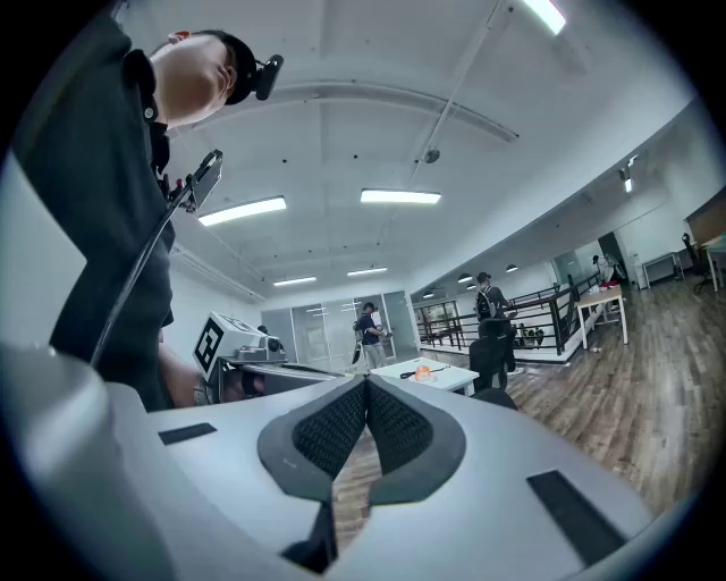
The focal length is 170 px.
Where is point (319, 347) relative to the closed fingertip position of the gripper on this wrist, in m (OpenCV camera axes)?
(-1.518, 1.830, 5.126)

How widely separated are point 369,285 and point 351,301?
81.9 cm

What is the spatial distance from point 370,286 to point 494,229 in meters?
3.99

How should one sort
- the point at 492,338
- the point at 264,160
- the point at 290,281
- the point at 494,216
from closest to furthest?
the point at 492,338, the point at 264,160, the point at 494,216, the point at 290,281

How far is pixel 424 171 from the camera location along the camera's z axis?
2629 mm

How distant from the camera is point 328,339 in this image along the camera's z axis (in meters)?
5.32

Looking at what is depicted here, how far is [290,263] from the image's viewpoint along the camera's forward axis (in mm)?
5069

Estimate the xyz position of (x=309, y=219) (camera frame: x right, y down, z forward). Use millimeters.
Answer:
(-1234, -1488, 3416)

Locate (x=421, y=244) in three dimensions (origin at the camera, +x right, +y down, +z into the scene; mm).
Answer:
(1711, -1402, 5158)

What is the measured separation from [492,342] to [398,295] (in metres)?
4.77

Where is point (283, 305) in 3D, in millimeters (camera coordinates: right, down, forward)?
(-2772, 552, 5323)

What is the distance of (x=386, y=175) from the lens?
2.66m

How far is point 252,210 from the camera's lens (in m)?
1.77

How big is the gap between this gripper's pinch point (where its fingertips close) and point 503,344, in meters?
1.53

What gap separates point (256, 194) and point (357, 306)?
420.4cm

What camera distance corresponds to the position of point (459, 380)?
0.93m

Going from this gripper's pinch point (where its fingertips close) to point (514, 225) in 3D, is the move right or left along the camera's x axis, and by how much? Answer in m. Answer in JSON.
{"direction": "right", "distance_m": 2.377}

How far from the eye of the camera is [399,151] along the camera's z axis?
2.23m

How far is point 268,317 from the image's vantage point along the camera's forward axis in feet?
17.02

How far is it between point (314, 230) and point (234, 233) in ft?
6.06

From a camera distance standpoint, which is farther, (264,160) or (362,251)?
(362,251)

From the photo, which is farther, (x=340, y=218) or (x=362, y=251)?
(x=362, y=251)

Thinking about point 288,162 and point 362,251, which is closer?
point 288,162

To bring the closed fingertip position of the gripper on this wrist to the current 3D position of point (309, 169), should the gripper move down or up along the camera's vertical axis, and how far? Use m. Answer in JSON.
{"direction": "up", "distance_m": 1.914}

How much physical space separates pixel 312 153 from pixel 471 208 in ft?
10.13

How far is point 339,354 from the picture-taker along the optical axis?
5263 mm

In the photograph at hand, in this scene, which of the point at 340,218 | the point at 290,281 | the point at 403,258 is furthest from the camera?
the point at 403,258
